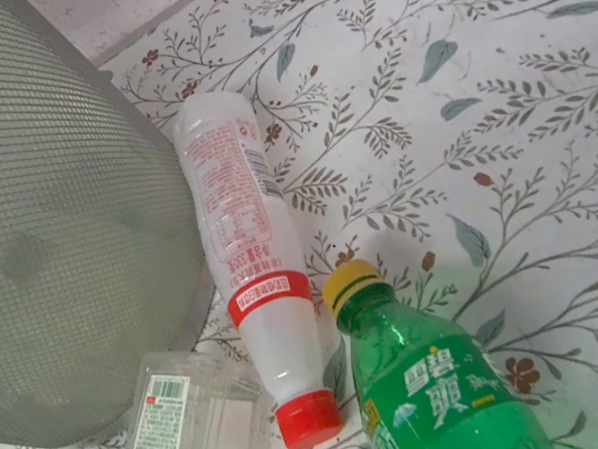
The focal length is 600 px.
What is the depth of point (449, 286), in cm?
30.5
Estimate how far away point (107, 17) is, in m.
0.614
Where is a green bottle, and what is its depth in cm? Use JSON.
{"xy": [456, 435], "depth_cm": 21.9}
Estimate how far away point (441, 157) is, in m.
0.341
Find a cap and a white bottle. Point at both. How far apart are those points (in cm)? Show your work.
Cap: pixel (312, 424), depth: about 28.6 cm
White bottle: pixel (252, 244), depth: about 32.3 cm
Offset in the image plane: about 8.1 cm
Depth offset = 32.3 - 28.6 = 3.7 cm
Distance = sqrt(offset in the image plane^2 + depth offset^2) = sqrt(8.1^2 + 3.7^2) = 8.9 cm
